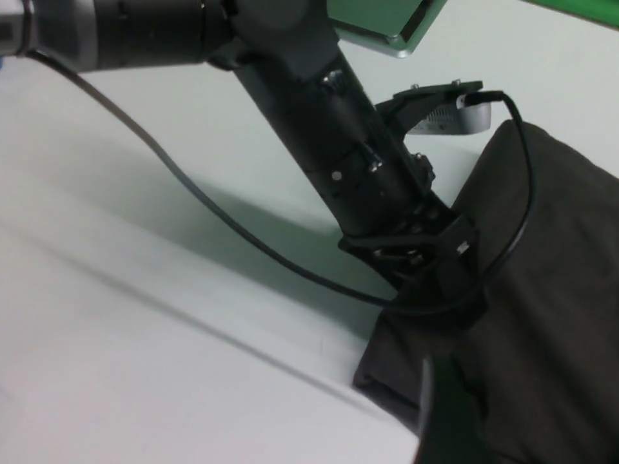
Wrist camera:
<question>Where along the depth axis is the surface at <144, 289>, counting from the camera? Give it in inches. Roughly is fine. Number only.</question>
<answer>19</answer>
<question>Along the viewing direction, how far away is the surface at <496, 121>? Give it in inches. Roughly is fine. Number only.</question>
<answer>20</answer>
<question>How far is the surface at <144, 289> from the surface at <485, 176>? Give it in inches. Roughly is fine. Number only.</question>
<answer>11</answer>
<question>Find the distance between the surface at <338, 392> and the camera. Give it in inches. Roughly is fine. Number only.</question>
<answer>16</answer>
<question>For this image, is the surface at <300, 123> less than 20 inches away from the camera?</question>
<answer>yes</answer>
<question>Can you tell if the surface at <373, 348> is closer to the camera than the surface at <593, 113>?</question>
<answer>yes</answer>
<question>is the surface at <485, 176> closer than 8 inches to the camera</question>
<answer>no</answer>
